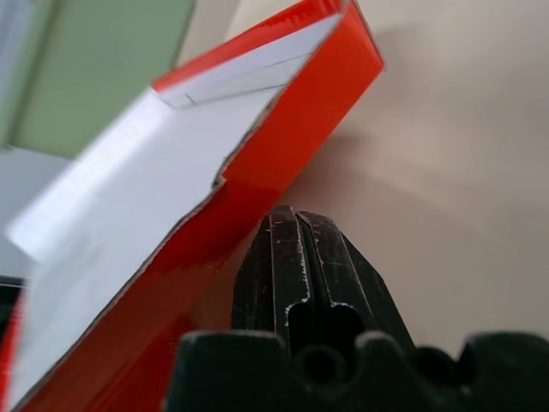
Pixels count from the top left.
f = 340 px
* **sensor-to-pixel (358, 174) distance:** 12.5 centimeters.
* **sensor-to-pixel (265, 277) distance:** 6.5 centimeters.
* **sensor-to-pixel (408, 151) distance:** 11.3 centimeters.
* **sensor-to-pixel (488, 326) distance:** 8.5 centimeters.
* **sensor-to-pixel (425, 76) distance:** 11.5 centimeters.
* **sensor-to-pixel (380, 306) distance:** 6.1 centimeters.
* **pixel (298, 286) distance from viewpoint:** 6.2 centimeters.
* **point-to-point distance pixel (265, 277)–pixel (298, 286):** 0.7 centimeters.
